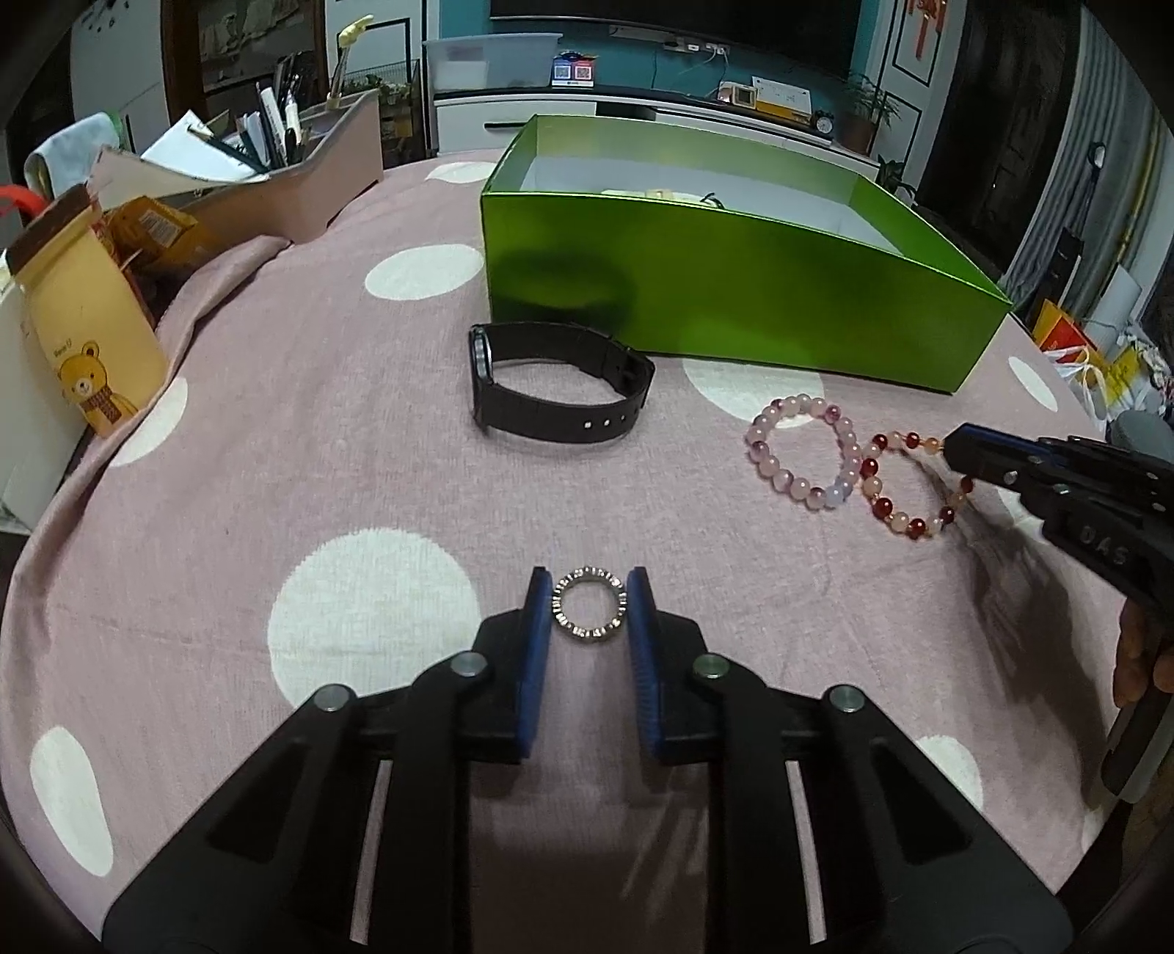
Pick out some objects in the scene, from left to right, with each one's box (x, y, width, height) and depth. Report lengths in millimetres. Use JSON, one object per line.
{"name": "black wristwatch", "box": [468, 322, 187, 122], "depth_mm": 174}
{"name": "green box", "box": [481, 116, 530, 276], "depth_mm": 150}
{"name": "pink bead bracelet", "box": [745, 393, 119, 118], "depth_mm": 154}
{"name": "red bead bracelet", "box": [860, 431, 114, 109], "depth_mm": 154}

